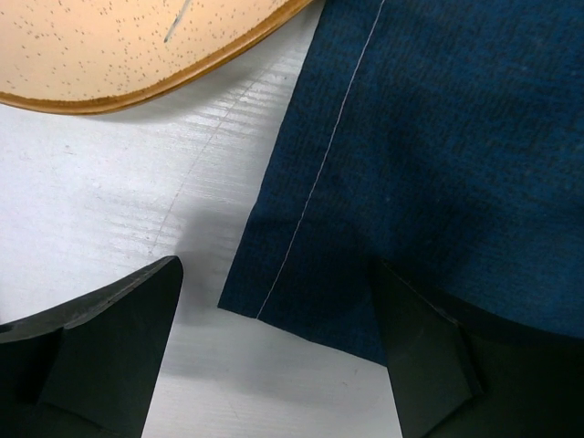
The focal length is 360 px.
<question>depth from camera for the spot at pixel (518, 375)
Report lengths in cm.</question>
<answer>The spot at pixel (518, 375) is at a depth of 5.5 centimeters.</answer>
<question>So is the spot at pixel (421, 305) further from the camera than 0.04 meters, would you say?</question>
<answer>Yes.</answer>
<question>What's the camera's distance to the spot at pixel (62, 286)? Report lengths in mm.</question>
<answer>The distance from the camera to the spot at pixel (62, 286) is 152 millimeters.</answer>
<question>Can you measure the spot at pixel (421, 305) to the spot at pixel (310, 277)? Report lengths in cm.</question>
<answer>The estimated distance from the spot at pixel (310, 277) to the spot at pixel (421, 305) is 6.2 centimeters.</answer>
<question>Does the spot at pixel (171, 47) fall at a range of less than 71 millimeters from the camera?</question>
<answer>No.</answer>
